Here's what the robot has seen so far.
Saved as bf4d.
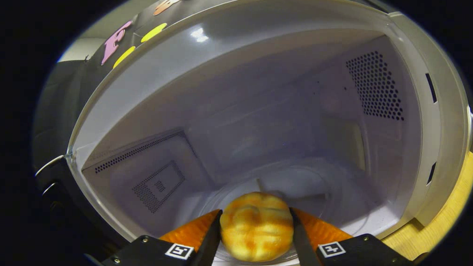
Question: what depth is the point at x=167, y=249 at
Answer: 4.9 centimeters

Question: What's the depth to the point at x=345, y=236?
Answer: 5.1 centimeters

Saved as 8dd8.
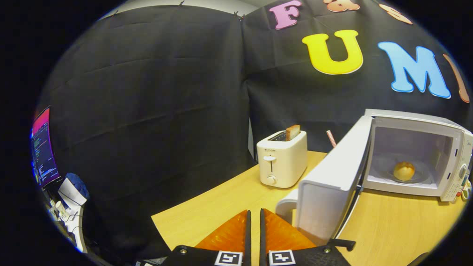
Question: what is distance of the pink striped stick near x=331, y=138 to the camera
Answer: 47.1 centimeters

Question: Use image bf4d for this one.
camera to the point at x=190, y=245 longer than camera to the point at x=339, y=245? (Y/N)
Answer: Y

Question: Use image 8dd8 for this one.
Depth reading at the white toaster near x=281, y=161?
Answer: 41.7 centimeters

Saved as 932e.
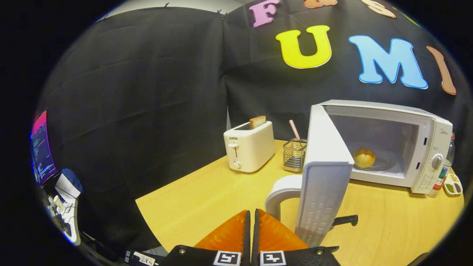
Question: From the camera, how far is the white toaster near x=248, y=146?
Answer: 50.1 centimeters

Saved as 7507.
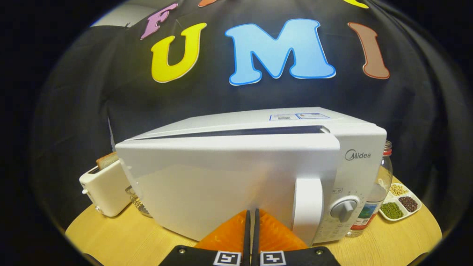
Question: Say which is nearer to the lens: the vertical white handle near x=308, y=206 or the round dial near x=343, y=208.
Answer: The vertical white handle

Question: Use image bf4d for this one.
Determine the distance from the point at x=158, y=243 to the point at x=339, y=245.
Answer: 9.7 centimeters

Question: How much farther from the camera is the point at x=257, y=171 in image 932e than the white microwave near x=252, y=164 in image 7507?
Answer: 42.3 centimeters

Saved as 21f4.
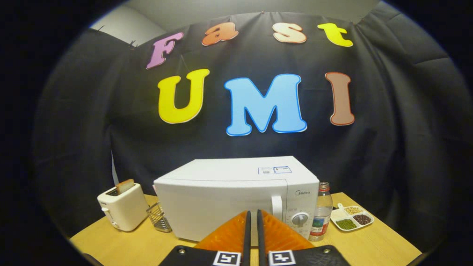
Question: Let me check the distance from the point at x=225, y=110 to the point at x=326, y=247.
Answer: 67.8 centimeters

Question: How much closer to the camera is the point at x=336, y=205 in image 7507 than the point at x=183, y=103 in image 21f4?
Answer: 61.6 centimeters

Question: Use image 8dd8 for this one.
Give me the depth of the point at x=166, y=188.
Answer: 70.5 centimeters

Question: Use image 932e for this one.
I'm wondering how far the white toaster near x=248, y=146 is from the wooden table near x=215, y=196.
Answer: 21.3 centimeters

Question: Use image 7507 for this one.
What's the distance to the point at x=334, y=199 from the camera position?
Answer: 12.7 centimeters

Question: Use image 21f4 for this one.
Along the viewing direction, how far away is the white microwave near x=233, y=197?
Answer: 29.1 centimeters

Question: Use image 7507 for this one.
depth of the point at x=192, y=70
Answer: 54.2 centimeters

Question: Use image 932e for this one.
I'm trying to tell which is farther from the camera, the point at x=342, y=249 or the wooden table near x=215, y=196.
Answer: The wooden table near x=215, y=196

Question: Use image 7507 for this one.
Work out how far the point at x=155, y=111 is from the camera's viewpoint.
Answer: 63.4 centimeters

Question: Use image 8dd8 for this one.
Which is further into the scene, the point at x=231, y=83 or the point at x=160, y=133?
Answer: The point at x=231, y=83

